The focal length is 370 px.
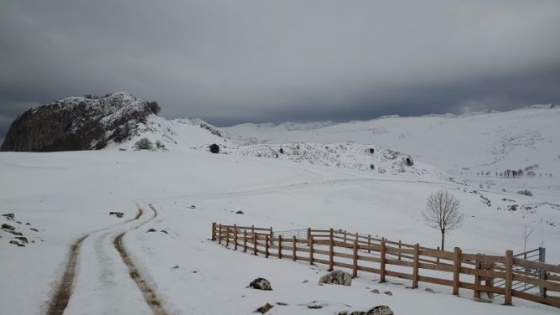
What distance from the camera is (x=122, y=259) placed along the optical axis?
17.1m

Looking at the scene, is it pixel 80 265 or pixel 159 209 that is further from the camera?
pixel 159 209

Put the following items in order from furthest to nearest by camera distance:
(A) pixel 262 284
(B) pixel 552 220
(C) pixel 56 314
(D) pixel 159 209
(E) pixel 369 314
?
(B) pixel 552 220, (D) pixel 159 209, (A) pixel 262 284, (C) pixel 56 314, (E) pixel 369 314

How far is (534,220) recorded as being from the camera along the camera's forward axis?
75312 millimetres

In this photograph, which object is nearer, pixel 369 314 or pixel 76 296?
pixel 369 314

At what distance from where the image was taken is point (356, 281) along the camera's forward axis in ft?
45.5

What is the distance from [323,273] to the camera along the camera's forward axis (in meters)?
15.6

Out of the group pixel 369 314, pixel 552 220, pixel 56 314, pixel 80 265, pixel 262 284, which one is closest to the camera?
pixel 369 314

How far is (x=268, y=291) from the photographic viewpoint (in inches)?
454

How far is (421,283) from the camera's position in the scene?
13945 millimetres

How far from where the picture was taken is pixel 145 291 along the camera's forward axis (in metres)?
11.8

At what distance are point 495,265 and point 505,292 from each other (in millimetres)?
976

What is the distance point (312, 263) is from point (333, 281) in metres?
5.30

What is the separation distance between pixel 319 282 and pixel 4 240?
56.9 ft

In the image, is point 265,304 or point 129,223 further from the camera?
point 129,223

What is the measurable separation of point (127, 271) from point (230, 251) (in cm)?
842

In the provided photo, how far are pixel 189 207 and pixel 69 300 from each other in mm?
42734

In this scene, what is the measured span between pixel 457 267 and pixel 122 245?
17.4 m

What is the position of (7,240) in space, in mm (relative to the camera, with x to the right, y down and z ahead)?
(-14334, 4382, 19562)

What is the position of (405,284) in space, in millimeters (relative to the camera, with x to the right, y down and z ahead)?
(4478, 4537, 13305)

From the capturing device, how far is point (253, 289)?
11844 millimetres

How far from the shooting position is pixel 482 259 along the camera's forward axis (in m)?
11.0

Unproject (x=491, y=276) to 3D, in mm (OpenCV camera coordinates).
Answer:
(6048, 3389, 10641)
